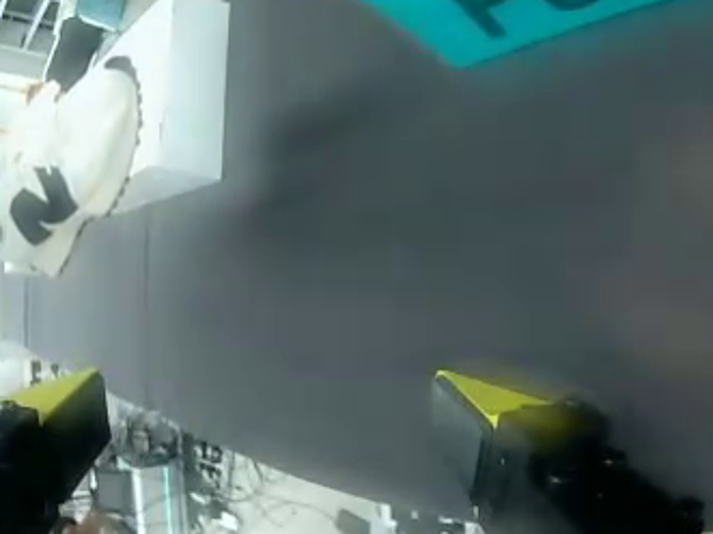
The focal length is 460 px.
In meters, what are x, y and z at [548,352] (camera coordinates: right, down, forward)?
(0.146, 0.066, 0.319)

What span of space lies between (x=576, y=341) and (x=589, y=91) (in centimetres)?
18.3

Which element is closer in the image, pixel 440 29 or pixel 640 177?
pixel 640 177

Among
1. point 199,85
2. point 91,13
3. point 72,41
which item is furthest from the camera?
point 91,13

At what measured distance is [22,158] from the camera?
0.33 metres

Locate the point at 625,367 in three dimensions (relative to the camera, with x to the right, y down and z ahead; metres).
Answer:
(0.194, 0.075, 0.280)

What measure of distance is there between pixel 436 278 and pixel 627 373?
17.9 centimetres

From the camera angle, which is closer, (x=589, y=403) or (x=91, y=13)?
(x=589, y=403)

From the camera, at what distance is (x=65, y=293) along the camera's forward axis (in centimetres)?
106.2

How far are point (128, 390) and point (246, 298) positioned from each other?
42.1cm

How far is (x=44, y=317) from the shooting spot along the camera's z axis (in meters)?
1.23

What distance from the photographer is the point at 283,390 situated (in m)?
0.49

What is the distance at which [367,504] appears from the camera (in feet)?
4.25

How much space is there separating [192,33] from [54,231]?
343 millimetres

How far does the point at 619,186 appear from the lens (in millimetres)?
286

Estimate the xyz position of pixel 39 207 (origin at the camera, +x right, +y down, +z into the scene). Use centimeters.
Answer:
(-30.3, -5.1, 36.0)

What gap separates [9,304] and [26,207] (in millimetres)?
1992

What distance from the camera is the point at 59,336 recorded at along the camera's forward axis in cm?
109.6

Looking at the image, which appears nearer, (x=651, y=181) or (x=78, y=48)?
(x=651, y=181)

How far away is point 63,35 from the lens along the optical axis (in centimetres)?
128.7

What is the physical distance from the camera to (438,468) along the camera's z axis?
370 mm

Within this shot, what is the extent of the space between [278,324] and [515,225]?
0.925 ft

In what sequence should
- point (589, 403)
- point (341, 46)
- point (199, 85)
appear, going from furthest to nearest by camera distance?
1. point (199, 85)
2. point (341, 46)
3. point (589, 403)
